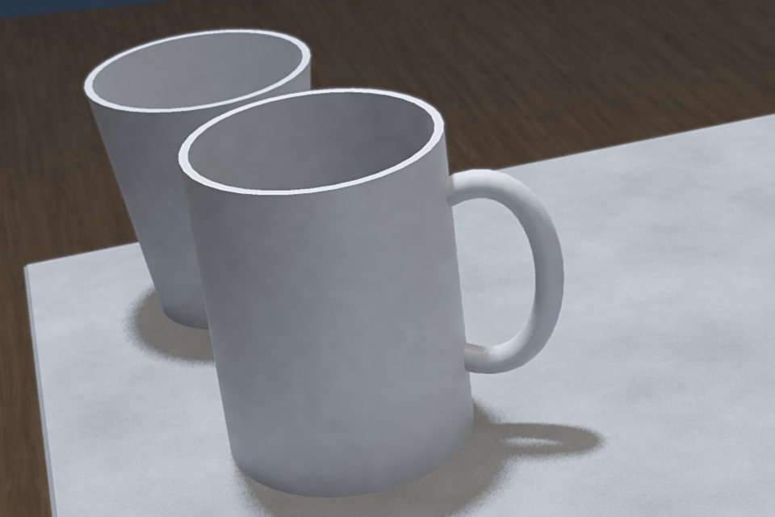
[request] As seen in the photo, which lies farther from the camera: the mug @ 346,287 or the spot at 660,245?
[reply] the spot at 660,245
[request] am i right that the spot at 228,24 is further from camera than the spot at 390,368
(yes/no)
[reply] yes
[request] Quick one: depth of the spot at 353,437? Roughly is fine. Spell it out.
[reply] twenty-three inches
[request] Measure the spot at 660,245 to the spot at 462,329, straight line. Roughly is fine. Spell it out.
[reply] six inches
